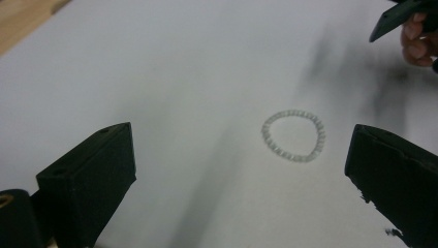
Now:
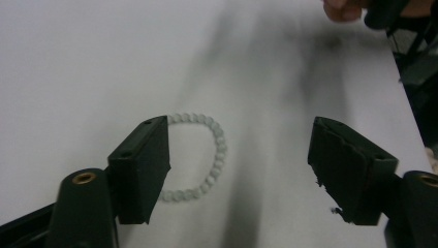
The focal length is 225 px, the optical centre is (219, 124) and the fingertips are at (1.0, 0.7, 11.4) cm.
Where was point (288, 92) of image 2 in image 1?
[364, 107]
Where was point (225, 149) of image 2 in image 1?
[324, 137]
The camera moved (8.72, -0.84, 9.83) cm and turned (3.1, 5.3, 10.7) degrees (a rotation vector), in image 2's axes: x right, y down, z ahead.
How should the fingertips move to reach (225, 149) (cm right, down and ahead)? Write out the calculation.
Same point in image 1: (324, 137)
Lens distortion: small
Without the rotation = (324, 137) rotated by (-3.1, -5.3, -10.7) degrees = (302, 131)
Parallax in x = 302 - 225 = 77 px
Pixels from centre = 302 - 219 = 83 px
Depth = (focal length * move right - pixels from centre * move ahead) / parallax = (225 * 8.72 - 83 * 9.83) / 77 = (1962 - 815.89) / 77 = 1146.11 / 77 = 14.9 cm
Right of the camera = (x - centre x) * depth / focal length = (225 - 219) * 14.9 / 225 = 0.4 cm
Down from the camera = (y - centre y) * depth / focal length = (149 - 124) * 14.9 / 225 = 1.7 cm
From the fingertips = (right, down, depth) - fingertips = (0.4, 1.7, 14.9) - (1.0, 0.7, 11.4) = (-0.6, 1.0, 3.5) cm
Between the fingers? no
